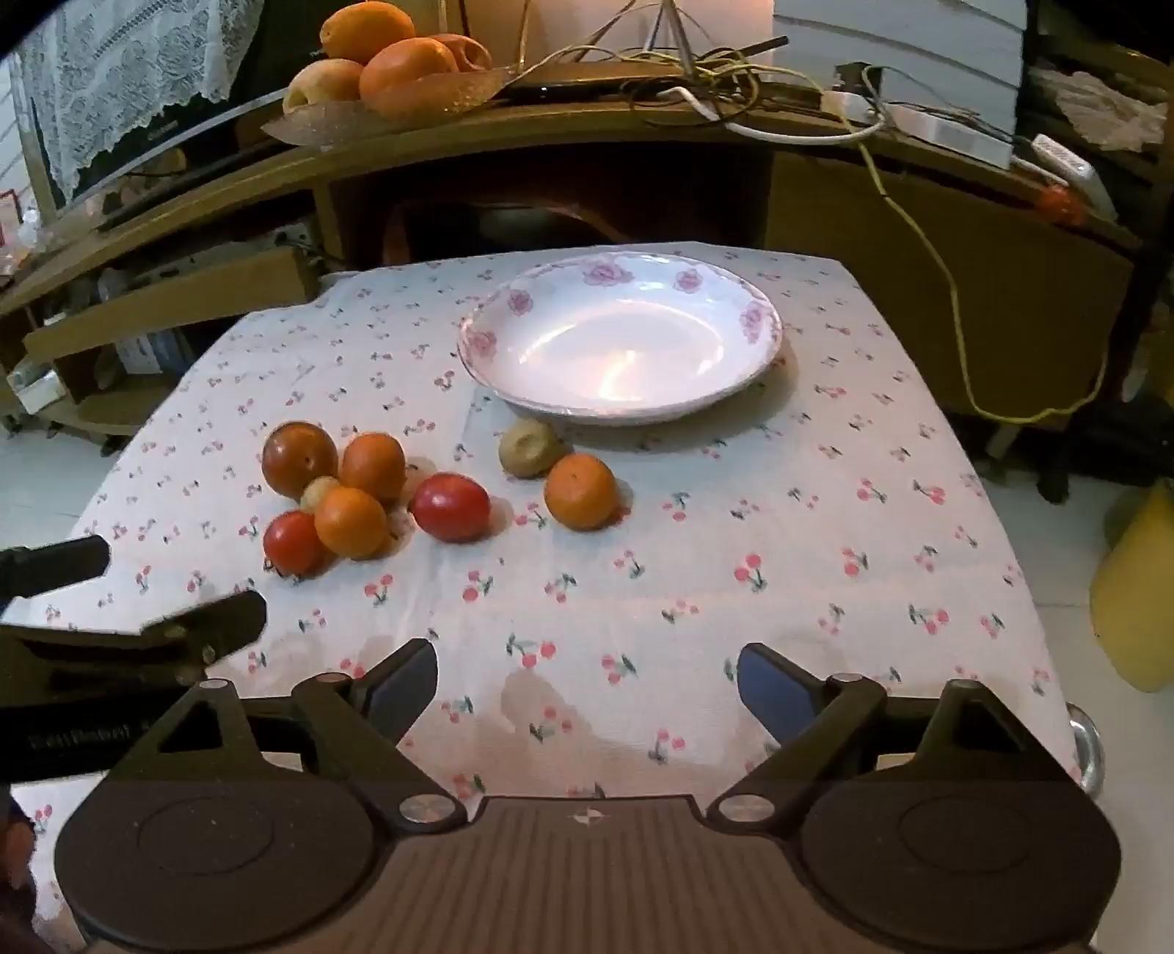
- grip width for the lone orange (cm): 3.1
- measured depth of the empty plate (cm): 26.4
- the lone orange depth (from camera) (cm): 22.5
